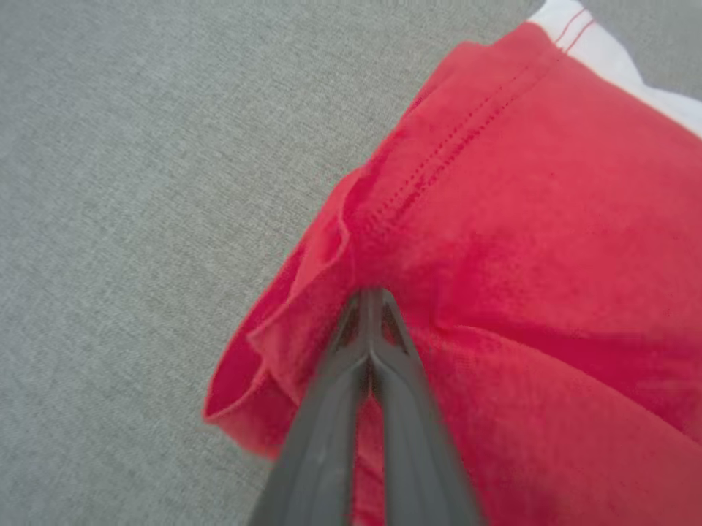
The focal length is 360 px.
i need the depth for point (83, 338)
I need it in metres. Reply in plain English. From the lens, point (83, 338) is about 0.137 m away.
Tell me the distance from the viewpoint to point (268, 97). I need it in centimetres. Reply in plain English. The depth of point (268, 97) is 15.5 cm.
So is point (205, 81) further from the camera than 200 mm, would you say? no
